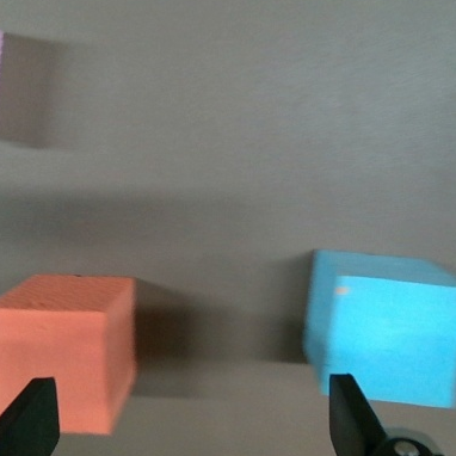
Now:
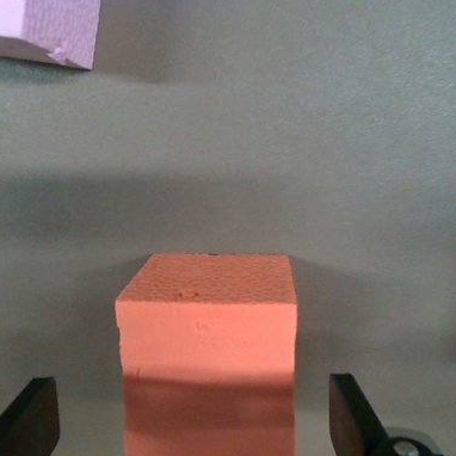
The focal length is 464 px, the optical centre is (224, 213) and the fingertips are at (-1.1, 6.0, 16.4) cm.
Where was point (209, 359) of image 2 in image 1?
[47, 352]
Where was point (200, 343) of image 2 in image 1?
[40, 340]
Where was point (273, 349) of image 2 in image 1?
[91, 345]
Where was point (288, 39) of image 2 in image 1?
[139, 119]
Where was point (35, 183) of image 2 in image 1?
out of view
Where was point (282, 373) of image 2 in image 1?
[96, 362]
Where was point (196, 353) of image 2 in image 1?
[38, 347]
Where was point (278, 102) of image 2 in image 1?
[131, 163]
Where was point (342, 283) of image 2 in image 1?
[175, 300]
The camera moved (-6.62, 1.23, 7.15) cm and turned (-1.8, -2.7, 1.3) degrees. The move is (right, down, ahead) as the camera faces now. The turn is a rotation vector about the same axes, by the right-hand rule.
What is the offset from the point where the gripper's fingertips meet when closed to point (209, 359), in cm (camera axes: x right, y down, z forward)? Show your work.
In image 1: (47, 352)
Lens distortion: small
Without the rotation = (47, 352) rotated by (1.8, 2.7, -1.3) degrees = (76, 338)
Parallax in x = 76 - 209 = -133 px
Pixels from centre = 76 - 224 = -148 px
Depth = (focal length * move right - pixels from centre * move ahead) / parallax = (464 * (-6.62) - (-148) * 7.15) / (-133) = (-3071.68 - (-1058.2)) / (-133) = -2013.48 / (-133) = 15.1 cm
Right of the camera = (x - centre x) * depth / focal length = (209 - 224) * 15.1 / 464 = -0.5 cm
Down from the camera = (y - centre y) * depth / focal length = (359 - 213) * 15.1 / 464 = 4.8 cm
From the fingertips = (right, down, depth) - fingertips = (-0.5, 4.8, 15.1) - (-1.1, 6.0, 16.4) = (0.6, -1.2, -1.3) cm
Between the fingers? maybe
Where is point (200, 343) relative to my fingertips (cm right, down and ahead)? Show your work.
In image 1: (40, 340)
Lens distortion: small
Without the rotation = (40, 340) rotated by (1.8, 2.7, -1.3) degrees = (69, 326)
Parallax in x = 69 - 200 = -131 px
Pixels from centre = 69 - 224 = -155 px
Depth = (focal length * move right - pixels from centre * move ahead) / parallax = (464 * (-6.62) - (-155) * 7.15) / (-131) = (-3071.68 - (-1108.25)) / (-131) = -1963.43 / (-131) = 15.0 cm
Right of the camera = (x - centre x) * depth / focal length = (200 - 224) * 15.0 / 464 = -0.8 cm
Down from the camera = (y - centre y) * depth / focal length = (343 - 213) * 15.0 / 464 = 4.2 cm
From the fingertips = (right, down, depth) - fingertips = (-0.8, 4.2, 15.0) - (-1.1, 6.0, 16.4) = (0.3, -1.8, -1.4) cm
Between the fingers? no
